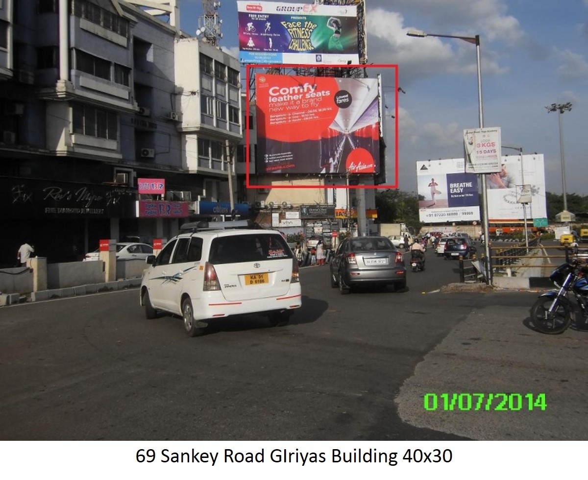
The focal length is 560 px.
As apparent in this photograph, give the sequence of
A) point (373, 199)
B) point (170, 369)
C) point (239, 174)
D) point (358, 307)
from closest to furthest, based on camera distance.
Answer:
point (170, 369), point (358, 307), point (239, 174), point (373, 199)

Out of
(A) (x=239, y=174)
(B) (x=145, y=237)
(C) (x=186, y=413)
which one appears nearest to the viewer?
(C) (x=186, y=413)

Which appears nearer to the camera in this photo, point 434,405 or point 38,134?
point 434,405

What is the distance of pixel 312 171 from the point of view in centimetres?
5194

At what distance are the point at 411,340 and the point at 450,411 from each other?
333cm

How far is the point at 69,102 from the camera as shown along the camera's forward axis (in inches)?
1123

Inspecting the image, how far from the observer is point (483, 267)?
1625 cm

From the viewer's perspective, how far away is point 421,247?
24.3 metres

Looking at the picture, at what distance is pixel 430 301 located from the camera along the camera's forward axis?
12891 mm

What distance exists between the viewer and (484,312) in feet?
35.6

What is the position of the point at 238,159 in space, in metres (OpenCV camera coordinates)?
(-5.37, -7.85, 54.59)

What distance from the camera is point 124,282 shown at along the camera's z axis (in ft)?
68.6

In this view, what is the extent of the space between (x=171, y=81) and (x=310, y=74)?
1910cm

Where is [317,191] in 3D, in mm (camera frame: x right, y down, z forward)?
(2432, -5042, 58562)

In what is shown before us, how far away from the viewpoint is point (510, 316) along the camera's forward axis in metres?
10.2

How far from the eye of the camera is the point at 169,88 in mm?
39938

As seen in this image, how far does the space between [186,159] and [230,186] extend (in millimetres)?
5254

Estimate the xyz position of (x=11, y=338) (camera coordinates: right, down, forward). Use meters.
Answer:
(-4.96, 1.72, 9.82)

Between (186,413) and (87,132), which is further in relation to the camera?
(87,132)

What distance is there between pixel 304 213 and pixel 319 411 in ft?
162

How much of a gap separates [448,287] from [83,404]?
11663 millimetres

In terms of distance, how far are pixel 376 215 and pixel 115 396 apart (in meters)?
68.5

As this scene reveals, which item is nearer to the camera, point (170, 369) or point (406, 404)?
point (406, 404)
